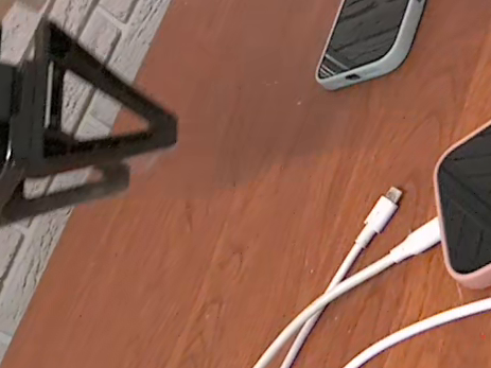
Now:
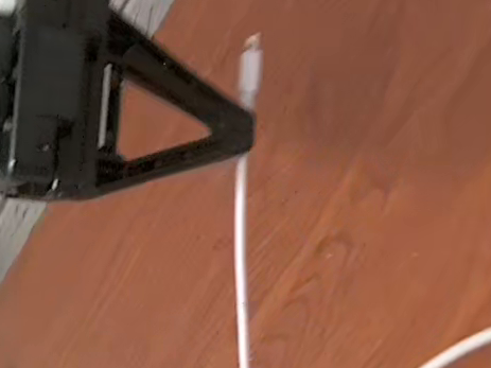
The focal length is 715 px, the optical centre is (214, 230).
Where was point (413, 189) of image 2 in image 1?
[258, 245]
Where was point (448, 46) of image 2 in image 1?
[272, 140]
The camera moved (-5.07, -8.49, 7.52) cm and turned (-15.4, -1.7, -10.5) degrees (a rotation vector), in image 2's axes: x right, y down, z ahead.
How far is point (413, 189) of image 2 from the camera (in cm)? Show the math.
Same point in image 1: (258, 245)
Lens distortion: small
With the camera's turn undone = (258, 245) rotated by (15.4, 1.7, 10.5) degrees = (295, 60)
Disparity in y = 60 - 189 = -129 px
Pixels from centre = 60 - 230 = -170 px
Depth = (focal length · move down - pixels from centre · move ahead) / disparity = (715 · (-8.49) - (-170) · 7.52) / (-129) = (-6070.35 - (-1278.4)) / (-129) = -4791.95 / (-129) = 37.1 cm
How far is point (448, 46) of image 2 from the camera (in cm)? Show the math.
Same point in image 1: (272, 140)
Lens distortion: small, but non-square pixels can throw off triangulation
Depth by eye ≈ 39.2 cm
